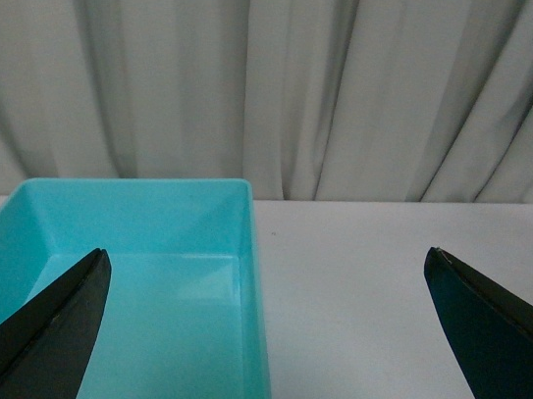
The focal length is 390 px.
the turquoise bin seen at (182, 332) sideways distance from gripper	50mm left
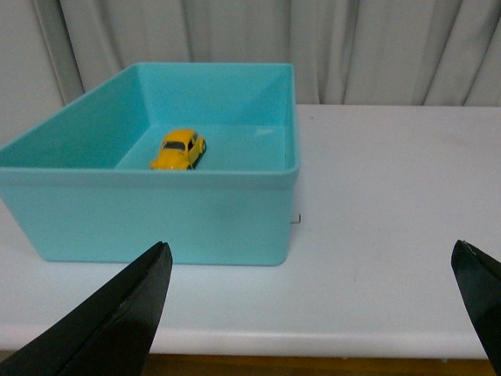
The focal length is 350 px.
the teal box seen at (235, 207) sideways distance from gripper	40mm left
